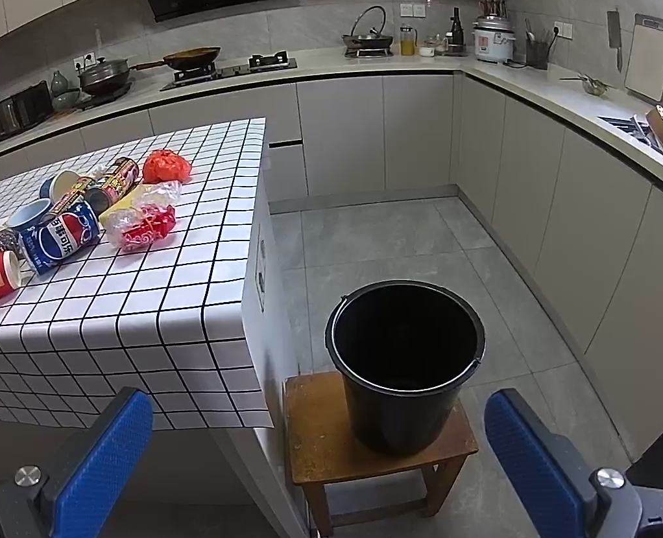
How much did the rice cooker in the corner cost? The photo can't show what the rice cooker cost, so I can't tell.
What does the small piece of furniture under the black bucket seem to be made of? It seems to be made of brown wood.
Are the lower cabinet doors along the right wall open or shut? They are shut.
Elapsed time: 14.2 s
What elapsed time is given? 14.2 s
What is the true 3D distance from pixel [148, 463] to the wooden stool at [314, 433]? approx. 44.0 centimeters
